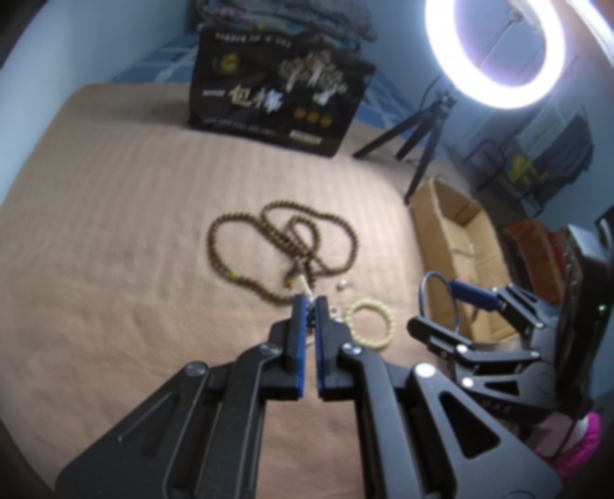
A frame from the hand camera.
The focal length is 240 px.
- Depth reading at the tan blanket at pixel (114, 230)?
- Its depth is about 179 millimetres.
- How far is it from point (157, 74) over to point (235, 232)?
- About 479 millimetres.
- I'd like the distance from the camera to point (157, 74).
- Estimated at 355 millimetres.
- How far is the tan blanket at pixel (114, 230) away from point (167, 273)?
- They're about 78 millimetres apart.
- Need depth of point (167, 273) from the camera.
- I'd say 186 millimetres.
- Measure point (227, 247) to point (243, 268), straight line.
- Best guess: 27 millimetres.
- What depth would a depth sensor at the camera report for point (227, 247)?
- Its depth is about 222 millimetres.
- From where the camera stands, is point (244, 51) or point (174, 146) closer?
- Point (244, 51), I think.
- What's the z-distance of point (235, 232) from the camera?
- Estimated at 233 millimetres.
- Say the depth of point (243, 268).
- Approximately 217 millimetres.
